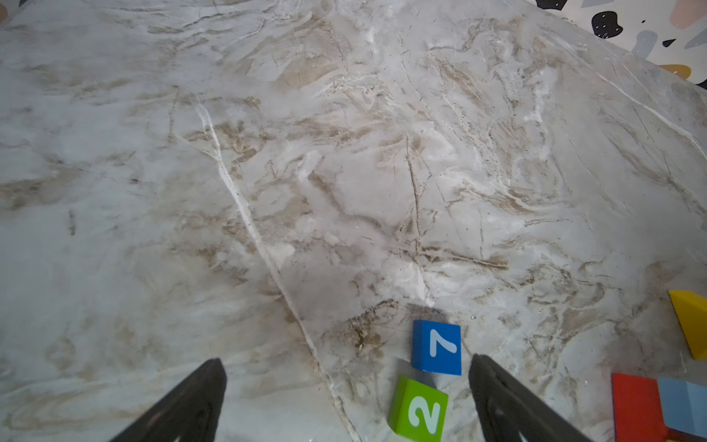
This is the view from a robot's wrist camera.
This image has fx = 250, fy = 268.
**Question:** I need the blue cube located at x=435, y=336 lined up with the gripper without moving the gripper. Should I move it left or right, as it appears in the image?
**Answer:** left

**Question:** Does the gripper overshoot the blue cube located at x=435, y=336 with its fingertips when it advances 4 centimeters in its pointing direction? (yes/no)
**Answer:** no

**Question:** The spot occupied by the blue cube located at x=435, y=336 is where the green numbered cube located at x=416, y=419 needs to end up; what move in the camera's left/right, up/down and forward/back directions gets it there? Round it.
**Answer:** right by 2 centimeters / up by 4 centimeters / forward by 2 centimeters

